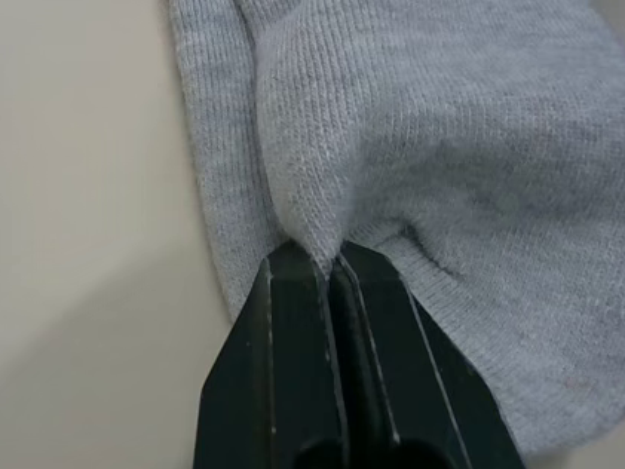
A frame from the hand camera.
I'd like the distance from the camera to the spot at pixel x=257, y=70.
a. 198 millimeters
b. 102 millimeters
b
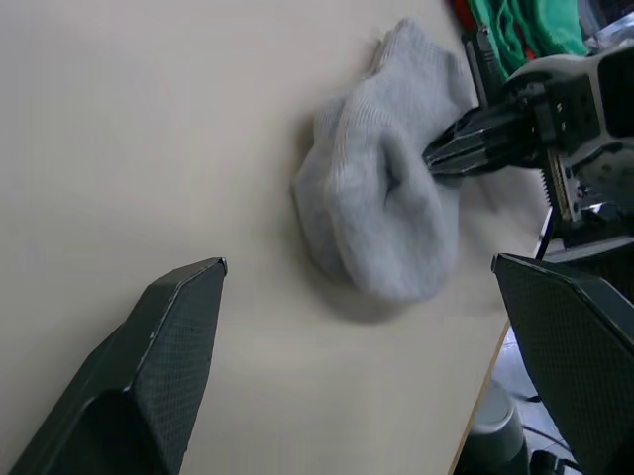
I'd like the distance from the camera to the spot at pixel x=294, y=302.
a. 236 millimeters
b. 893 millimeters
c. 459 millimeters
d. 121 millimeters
d
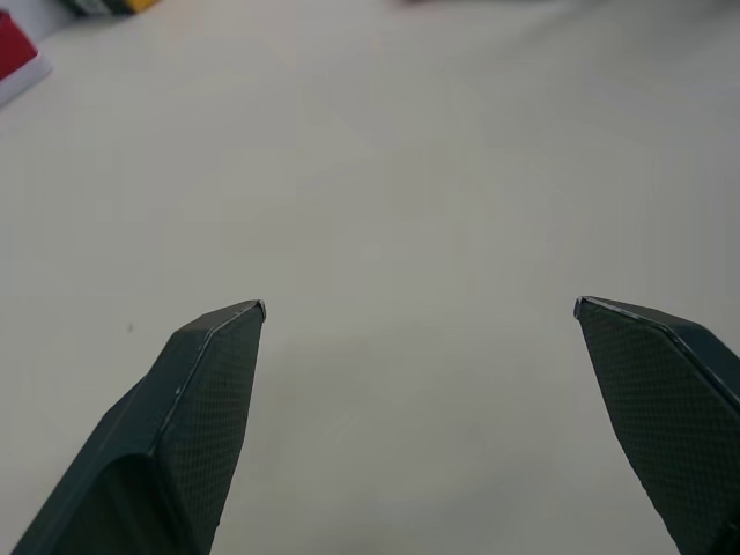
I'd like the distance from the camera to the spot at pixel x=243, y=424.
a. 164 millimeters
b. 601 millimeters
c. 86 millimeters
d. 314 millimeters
c
